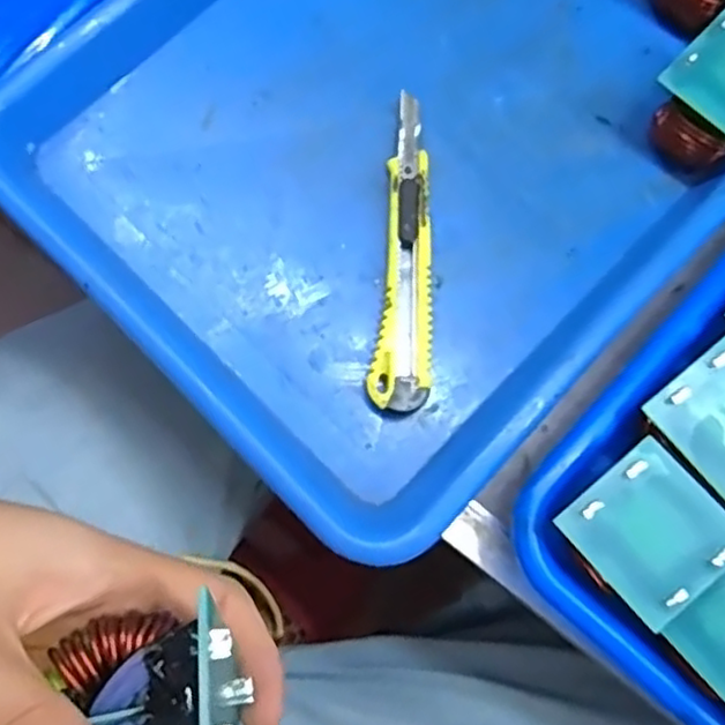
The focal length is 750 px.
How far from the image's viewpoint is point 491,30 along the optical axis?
0.35m

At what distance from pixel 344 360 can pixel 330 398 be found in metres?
0.02

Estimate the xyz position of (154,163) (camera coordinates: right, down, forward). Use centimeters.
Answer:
(-9.1, -8.7, 32.2)

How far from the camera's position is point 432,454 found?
307 millimetres

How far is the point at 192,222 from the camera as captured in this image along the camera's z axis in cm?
32.0

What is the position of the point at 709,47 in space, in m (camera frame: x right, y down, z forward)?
(0.138, -0.125, 0.302)

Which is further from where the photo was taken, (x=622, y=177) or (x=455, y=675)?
(x=455, y=675)

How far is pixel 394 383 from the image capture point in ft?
0.99

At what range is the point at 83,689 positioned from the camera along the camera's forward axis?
6.73 inches

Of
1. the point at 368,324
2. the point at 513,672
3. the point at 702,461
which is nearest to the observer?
the point at 702,461

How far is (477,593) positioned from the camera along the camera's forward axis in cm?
49.9

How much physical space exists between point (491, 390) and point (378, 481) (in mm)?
60

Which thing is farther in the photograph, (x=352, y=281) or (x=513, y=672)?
(x=513, y=672)

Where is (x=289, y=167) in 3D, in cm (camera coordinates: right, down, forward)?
(-3.3, -8.6, 33.0)

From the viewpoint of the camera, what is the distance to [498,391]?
31.3cm

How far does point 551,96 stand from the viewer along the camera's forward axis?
0.35m

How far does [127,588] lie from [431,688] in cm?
27.0

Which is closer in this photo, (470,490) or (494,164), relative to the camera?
(470,490)

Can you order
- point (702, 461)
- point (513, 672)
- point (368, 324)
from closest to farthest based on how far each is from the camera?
1. point (702, 461)
2. point (368, 324)
3. point (513, 672)

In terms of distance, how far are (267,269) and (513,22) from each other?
0.17 metres

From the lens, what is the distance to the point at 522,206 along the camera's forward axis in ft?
1.09

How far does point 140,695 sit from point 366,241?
8.15 inches

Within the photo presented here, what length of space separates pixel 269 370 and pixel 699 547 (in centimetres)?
16.9
